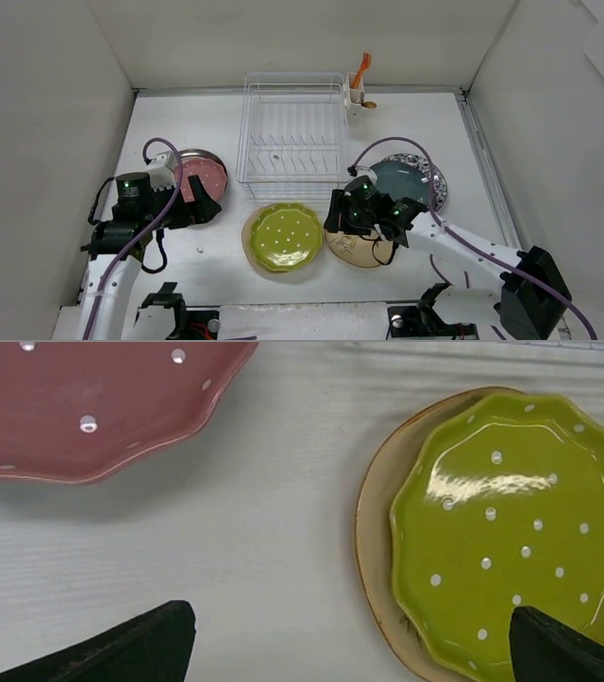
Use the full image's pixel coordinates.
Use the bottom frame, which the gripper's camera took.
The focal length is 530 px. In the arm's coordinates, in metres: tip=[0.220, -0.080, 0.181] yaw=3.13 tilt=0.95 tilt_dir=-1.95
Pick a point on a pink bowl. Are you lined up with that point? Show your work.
Pink bowl: at (77, 346)
Where the gripper would land if lowered straight down: (224, 576)
Gap right in the picture: about -0.073 m
Gap up in the picture: about 0.106 m
Picture right, in the arm's axes = (cos(yaw), sin(yaw)) = (cos(3.13), sin(3.13)) = (-1.000, 0.012)
Picture up, in the arm's axes = (-sin(yaw), cos(yaw)) = (-0.012, -1.000)
Move = gap right * picture right + gap up * picture up = -0.073 * (-1.000, 0.012) + 0.106 * (-0.012, -1.000) = (0.072, -0.107) m
New position = tip + move = (0.220, -0.080) + (0.072, -0.107) = (0.292, -0.187) m
Distance to move = sqrt(0.072^2 + (-0.107)^2) = 0.129 m
Lined up (within 0.02 m)? 0.129 >= 0.02, so no
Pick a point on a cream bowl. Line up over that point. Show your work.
Cream bowl: at (382, 525)
Where the gripper would land if lowered straight down: (224, 576)
Gap right in the picture: about 0.088 m
Gap up in the picture: about 0.030 m
Picture right, in the arm's axes = (cos(yaw), sin(yaw)) = (cos(3.13), sin(3.13)) = (-1.000, 0.012)
Picture up, in the arm's axes = (-sin(yaw), cos(yaw)) = (-0.012, -1.000)
Move = gap right * picture right + gap up * picture up = 0.088 * (-1.000, 0.012) + 0.030 * (-0.012, -1.000) = (-0.088, -0.029) m
New position = tip + move = (0.220, -0.080) + (-0.088, -0.029) = (0.132, -0.109) m
Distance to move = sqrt((-0.088)^2 + (-0.029)^2) = 0.093 m
Lined up before moving (within 0.02 m)? 0.093 >= 0.02, so no
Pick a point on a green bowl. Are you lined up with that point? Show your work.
Green bowl: at (521, 533)
Where the gripper would land if lowered straight down: (224, 576)
Gap right in the picture: about 0.190 m
Gap up in the picture: about 0.026 m
Picture right, in the arm's axes = (cos(yaw), sin(yaw)) = (cos(3.13), sin(3.13)) = (-1.000, 0.012)
Picture up, in the arm's axes = (-sin(yaw), cos(yaw)) = (-0.012, -1.000)
Move = gap right * picture right + gap up * picture up = 0.190 * (-1.000, 0.012) + 0.026 * (-0.012, -1.000) = (-0.190, -0.024) m
New position = tip + move = (0.220, -0.080) + (-0.190, -0.024) = (0.030, -0.104) m
Distance to move = sqrt((-0.190)^2 + (-0.024)^2) = 0.192 m
Lined up (within 0.02 m)? 0.192 >= 0.02, so no
